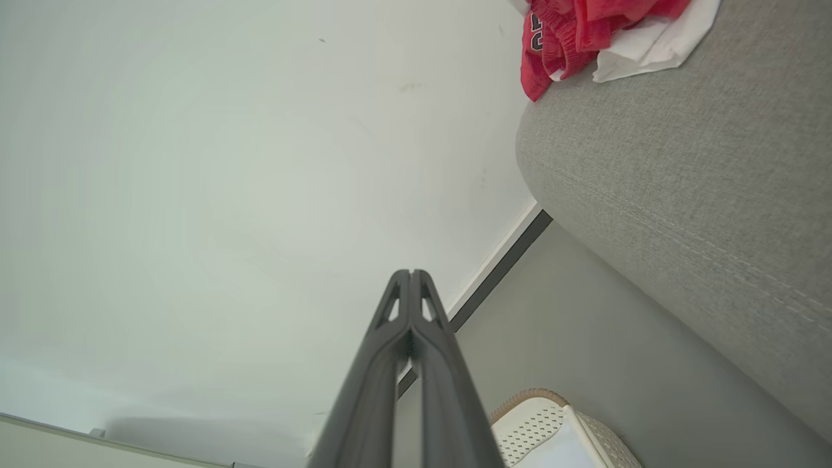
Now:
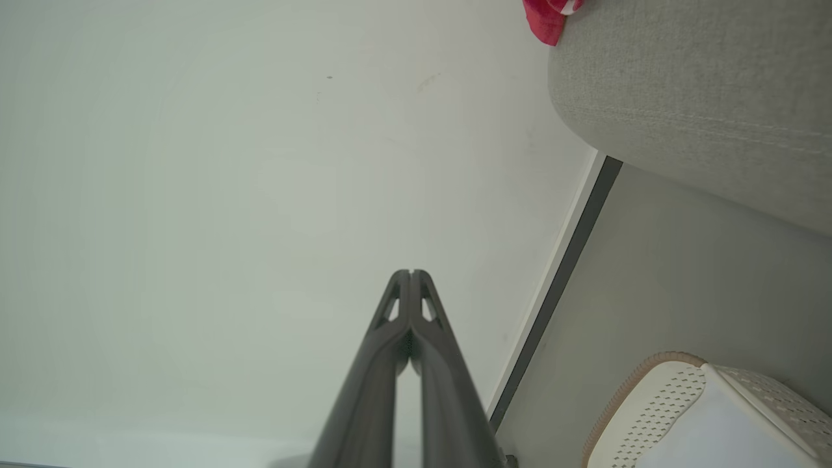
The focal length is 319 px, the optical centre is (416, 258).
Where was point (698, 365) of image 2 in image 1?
[561, 406]
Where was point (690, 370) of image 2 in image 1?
[553, 409]
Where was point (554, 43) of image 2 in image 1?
[534, 99]
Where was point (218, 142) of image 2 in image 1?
[175, 52]
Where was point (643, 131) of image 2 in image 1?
[580, 198]
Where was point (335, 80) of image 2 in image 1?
[326, 43]
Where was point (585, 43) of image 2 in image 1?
[559, 109]
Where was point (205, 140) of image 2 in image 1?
[160, 43]
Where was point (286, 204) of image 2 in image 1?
[228, 145]
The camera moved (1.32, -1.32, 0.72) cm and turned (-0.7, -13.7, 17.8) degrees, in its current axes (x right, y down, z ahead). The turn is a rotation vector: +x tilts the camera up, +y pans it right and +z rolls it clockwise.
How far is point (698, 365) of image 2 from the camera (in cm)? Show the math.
Same point in image 1: (561, 406)
Lens distortion: too large to triangulate
Depth: about 32.5 cm
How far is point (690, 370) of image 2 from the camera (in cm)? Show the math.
Same point in image 1: (553, 409)
Lens distortion: too large to triangulate
Depth: about 38.9 cm
